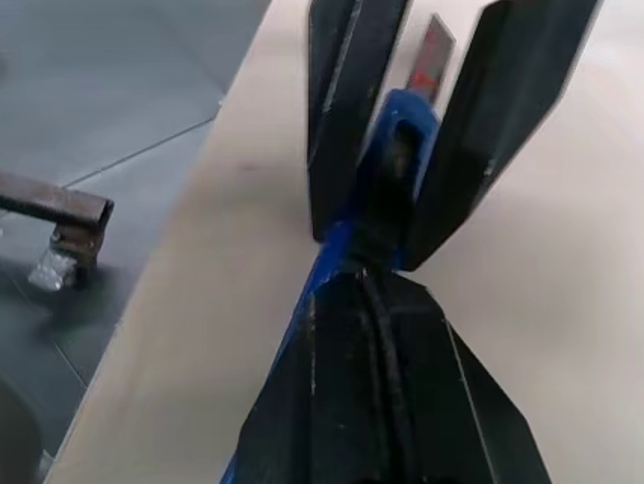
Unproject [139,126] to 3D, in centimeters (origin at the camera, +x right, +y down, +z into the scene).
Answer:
(-27.2, -17.2, 89.2)

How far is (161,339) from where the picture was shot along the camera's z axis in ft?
0.355

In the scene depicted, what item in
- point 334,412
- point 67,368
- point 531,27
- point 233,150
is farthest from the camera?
point 67,368

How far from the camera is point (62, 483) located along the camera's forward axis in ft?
0.305

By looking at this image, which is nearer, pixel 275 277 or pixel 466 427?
pixel 466 427

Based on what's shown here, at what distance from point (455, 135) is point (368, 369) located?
0.047 m

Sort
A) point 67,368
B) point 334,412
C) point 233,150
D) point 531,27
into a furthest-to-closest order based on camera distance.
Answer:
point 67,368 → point 233,150 → point 531,27 → point 334,412

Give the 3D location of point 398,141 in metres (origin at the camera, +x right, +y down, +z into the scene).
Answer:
(0.016, -0.021, 0.124)

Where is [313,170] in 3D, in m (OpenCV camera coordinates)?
(-0.002, -0.013, 0.107)

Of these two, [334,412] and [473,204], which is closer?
[334,412]

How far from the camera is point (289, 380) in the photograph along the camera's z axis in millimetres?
67

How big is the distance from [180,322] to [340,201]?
0.121 feet

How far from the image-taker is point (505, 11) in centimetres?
9.1

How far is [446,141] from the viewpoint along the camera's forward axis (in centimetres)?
9.9

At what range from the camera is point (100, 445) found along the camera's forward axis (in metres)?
0.097

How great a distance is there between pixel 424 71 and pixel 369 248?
61 millimetres

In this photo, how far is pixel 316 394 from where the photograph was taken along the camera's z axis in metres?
0.063

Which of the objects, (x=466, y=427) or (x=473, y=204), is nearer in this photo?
(x=466, y=427)

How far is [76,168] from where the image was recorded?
0.845 m

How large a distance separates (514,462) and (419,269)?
6.5 cm

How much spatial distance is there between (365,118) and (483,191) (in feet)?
0.077

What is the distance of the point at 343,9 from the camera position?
0.305ft

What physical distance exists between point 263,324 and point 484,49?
0.203 ft
